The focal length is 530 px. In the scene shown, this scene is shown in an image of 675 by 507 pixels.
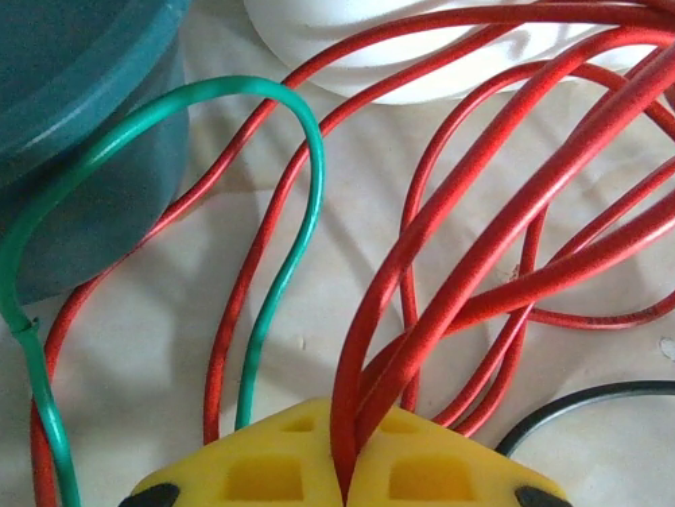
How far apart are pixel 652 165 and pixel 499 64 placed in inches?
2.29

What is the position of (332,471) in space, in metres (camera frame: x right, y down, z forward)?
(-0.001, 0.028, 0.069)

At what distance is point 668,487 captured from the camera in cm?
11.5

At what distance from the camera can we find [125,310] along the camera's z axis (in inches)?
4.66

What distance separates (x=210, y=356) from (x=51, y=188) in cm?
5.5

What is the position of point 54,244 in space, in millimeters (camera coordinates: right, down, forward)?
(-48, -2, 90)

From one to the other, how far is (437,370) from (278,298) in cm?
3.9

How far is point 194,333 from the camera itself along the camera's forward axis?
118 mm

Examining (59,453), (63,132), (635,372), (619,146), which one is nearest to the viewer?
(63,132)

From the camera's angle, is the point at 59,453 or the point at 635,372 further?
the point at 635,372

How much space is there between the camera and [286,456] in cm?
7.3

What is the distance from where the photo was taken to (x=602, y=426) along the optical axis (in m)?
0.119

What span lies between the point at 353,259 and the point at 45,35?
0.101 meters

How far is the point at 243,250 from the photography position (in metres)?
0.126

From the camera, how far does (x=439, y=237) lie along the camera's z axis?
5.23 inches

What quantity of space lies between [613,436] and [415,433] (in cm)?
6.6

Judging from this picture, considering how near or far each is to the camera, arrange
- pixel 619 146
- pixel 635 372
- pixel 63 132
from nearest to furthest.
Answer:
pixel 63 132 < pixel 635 372 < pixel 619 146

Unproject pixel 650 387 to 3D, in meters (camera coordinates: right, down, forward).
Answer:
(0.072, 0.031, 0.121)

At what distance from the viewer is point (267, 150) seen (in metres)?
0.137

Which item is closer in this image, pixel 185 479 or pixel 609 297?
pixel 185 479

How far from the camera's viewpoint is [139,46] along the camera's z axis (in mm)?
65

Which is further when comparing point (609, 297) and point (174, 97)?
point (609, 297)
